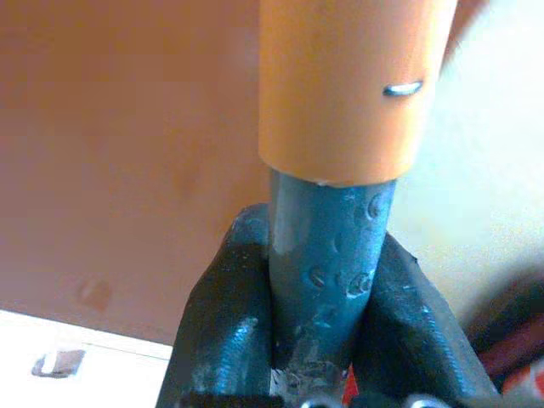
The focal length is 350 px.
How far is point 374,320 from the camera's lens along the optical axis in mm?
64

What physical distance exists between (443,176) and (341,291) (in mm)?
634

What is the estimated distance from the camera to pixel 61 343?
79.5cm

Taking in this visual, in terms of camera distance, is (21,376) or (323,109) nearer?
(323,109)

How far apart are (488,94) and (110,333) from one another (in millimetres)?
934

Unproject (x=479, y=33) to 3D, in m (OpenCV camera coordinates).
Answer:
(0.284, -0.239, 0.478)

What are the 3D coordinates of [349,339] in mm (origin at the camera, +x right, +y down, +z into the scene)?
(15, 27, 68)

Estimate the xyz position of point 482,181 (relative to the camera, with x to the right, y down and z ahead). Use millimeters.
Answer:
(382, -43, 636)

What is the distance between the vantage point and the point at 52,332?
803 millimetres

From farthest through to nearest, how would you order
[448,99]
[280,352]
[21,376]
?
[21,376] > [448,99] > [280,352]

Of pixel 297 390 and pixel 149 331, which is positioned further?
pixel 149 331

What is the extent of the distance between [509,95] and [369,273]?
0.620 meters

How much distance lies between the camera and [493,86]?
0.527 meters

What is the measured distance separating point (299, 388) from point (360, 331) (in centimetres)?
1.9

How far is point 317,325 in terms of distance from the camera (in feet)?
0.211

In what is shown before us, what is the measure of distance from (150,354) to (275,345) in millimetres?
919

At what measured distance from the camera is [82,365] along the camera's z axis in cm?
78.2

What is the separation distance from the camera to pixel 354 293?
6.2cm

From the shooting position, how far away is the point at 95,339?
0.830 meters

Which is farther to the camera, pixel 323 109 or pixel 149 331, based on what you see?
pixel 149 331

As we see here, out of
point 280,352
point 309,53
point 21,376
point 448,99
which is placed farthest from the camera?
point 21,376

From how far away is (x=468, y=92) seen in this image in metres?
0.529
